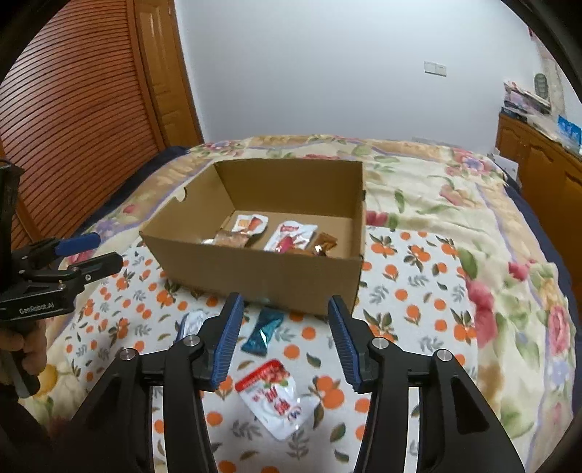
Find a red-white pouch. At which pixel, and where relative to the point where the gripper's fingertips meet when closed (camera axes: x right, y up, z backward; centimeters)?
(275, 395), offset (-1.2, -13.5, -7.7)

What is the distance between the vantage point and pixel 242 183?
18.17 inches

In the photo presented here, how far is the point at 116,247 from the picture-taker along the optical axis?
1.484 feet

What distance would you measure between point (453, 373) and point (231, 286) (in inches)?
11.08

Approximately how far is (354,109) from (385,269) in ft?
4.93

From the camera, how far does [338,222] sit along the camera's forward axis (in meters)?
0.44

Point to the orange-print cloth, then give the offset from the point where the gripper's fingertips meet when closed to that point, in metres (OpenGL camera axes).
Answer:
(411, 287), offset (0.193, -0.035, -0.170)

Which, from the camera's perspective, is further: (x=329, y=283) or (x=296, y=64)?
(x=296, y=64)

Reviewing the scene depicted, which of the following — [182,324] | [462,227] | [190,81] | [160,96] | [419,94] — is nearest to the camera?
[182,324]

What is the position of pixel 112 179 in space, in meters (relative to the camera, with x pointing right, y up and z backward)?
(-0.677, 0.241, -0.661)

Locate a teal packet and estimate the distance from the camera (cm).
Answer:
(263,331), 26.8 cm

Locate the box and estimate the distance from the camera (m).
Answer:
(262, 280), 0.261 m

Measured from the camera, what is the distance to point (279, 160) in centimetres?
40.6

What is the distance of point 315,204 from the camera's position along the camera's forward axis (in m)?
0.44

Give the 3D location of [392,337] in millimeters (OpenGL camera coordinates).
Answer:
(141, -126, -251)

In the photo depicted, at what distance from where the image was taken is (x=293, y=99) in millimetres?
1466

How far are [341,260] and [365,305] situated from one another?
132mm

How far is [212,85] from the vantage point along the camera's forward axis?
1.50 m

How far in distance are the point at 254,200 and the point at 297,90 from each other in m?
1.40

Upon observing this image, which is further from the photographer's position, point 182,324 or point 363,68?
point 363,68

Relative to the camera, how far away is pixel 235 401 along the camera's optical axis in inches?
8.41
